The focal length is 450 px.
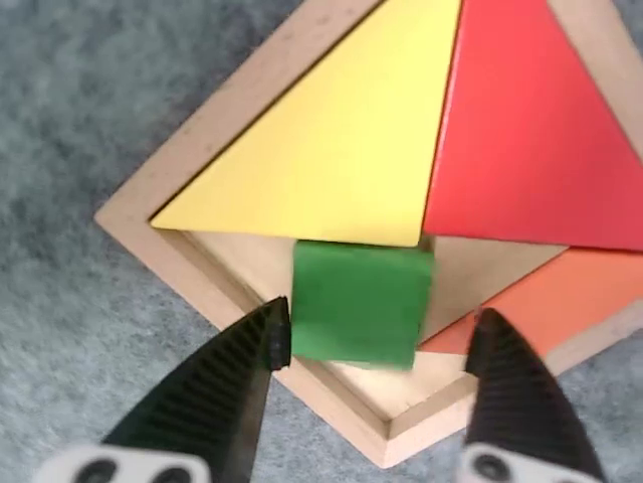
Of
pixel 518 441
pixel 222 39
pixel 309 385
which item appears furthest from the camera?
pixel 309 385

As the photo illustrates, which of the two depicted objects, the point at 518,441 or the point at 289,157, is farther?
the point at 289,157

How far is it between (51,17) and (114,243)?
5.7cm

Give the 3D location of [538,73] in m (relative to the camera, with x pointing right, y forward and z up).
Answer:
(0.046, 0.100, 0.037)

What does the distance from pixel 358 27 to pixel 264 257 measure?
61 millimetres

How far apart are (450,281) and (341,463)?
0.285ft

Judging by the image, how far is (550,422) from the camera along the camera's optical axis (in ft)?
0.276

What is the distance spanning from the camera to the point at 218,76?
10.9 cm

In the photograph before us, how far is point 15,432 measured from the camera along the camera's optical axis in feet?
0.521

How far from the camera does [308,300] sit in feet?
0.396

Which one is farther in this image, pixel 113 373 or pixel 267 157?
pixel 113 373

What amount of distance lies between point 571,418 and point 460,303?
4.3 centimetres

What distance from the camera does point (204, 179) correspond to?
0.359 feet

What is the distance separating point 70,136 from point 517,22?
0.357ft

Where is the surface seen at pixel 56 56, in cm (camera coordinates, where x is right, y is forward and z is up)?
(-6.5, 10.7, 4.4)

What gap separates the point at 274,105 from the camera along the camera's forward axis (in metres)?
0.103

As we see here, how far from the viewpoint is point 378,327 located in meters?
0.123

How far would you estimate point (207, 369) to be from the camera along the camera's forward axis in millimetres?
96

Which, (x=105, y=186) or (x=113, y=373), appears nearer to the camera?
(x=105, y=186)

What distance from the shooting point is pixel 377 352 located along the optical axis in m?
0.127

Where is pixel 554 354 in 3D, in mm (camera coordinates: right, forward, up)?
(65, 132, -33)

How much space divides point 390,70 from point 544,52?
33mm

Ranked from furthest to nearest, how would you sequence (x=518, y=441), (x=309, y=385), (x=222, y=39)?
(x=309, y=385), (x=222, y=39), (x=518, y=441)
